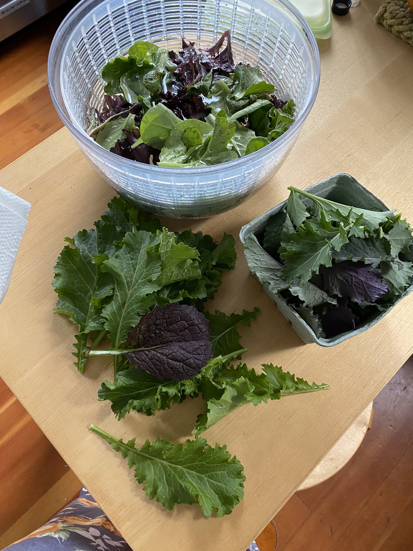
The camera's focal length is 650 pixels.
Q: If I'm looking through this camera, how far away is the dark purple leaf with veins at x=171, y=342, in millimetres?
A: approx. 743 mm
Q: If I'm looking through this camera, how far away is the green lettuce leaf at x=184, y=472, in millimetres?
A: approx. 738 mm
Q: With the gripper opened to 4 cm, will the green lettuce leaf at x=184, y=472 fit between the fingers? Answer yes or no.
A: no
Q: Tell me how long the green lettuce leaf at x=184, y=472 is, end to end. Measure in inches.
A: approx. 7.4 in
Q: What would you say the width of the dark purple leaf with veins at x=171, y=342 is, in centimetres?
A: approx. 8.5 cm
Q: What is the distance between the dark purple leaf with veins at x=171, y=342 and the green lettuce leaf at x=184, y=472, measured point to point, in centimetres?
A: approx. 14.7 cm
